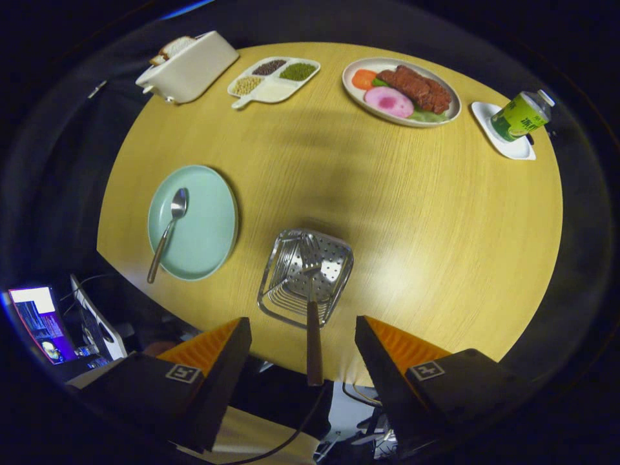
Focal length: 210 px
Hey, which is nearer the camera, the pale green plate near x=207, y=223 or the round wooden table near x=416, y=213?
A) the round wooden table B) the pale green plate
A
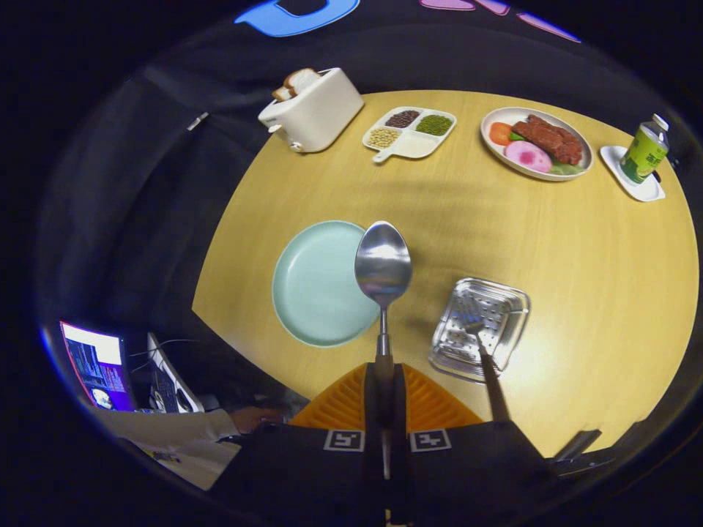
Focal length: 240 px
Hey, which is nearer the camera, the food plate near x=536, y=143 or the surface at x=216, y=274?
A) the food plate near x=536, y=143 B) the surface at x=216, y=274
A
